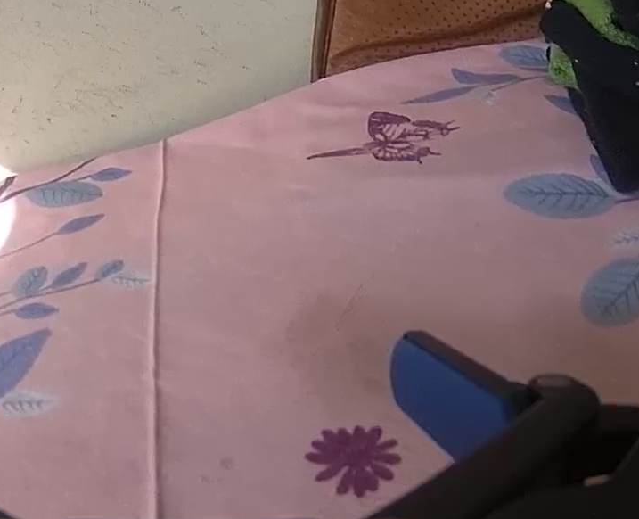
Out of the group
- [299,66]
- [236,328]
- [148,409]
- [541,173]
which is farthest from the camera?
[299,66]

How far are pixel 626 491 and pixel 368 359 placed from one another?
0.154 meters

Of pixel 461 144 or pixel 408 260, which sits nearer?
pixel 408 260

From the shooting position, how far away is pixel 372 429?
201 mm

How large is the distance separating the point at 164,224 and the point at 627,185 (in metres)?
0.222

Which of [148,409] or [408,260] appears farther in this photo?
[408,260]

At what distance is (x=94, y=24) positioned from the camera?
0.376 meters

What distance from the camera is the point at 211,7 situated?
1.282 ft

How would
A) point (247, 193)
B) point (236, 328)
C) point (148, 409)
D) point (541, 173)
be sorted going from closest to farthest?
point (148, 409)
point (236, 328)
point (541, 173)
point (247, 193)

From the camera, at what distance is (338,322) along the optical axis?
0.243 metres

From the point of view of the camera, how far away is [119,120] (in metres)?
0.413

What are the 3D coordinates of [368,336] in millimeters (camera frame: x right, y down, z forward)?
(18, 27, 235)

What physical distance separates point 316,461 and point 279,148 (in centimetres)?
21.5

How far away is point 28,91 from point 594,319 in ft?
1.150

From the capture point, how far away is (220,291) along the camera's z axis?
0.272 metres

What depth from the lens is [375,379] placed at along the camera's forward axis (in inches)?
8.57

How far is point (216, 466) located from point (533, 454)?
131mm

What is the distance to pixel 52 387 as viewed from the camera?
0.234 m

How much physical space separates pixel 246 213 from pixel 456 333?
132 mm

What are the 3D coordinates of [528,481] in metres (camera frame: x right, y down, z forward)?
(0.028, 0.030, 0.082)

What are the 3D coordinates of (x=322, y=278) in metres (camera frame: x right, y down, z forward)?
(0.001, 0.008, 0.267)

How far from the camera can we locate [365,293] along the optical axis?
25.5 centimetres

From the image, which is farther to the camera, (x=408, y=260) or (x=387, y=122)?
(x=387, y=122)
